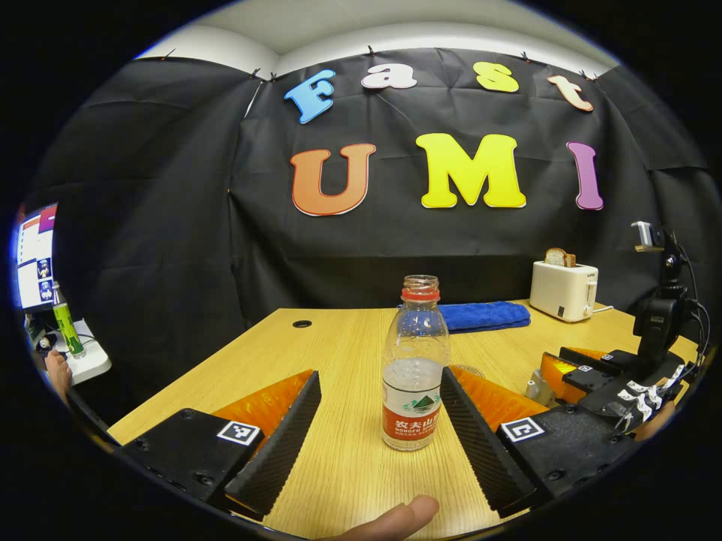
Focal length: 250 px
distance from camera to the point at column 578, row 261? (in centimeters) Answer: 56.3 centimeters
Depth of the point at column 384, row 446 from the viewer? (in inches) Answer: 7.5 inches
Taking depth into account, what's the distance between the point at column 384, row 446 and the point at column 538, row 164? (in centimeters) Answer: 89.1 centimeters
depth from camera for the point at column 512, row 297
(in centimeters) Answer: 64.7 centimeters
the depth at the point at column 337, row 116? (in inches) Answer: 27.1 inches
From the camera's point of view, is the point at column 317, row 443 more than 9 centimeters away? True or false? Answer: true
